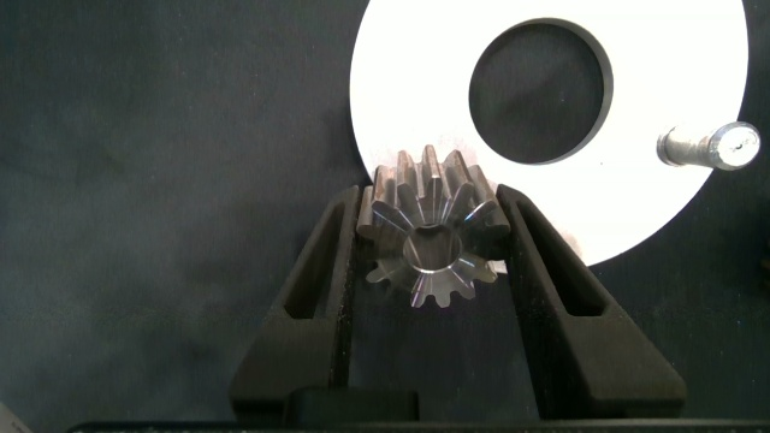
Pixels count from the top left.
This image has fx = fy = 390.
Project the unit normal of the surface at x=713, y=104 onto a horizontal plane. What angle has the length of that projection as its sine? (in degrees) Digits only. 1
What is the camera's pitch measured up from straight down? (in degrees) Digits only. 14
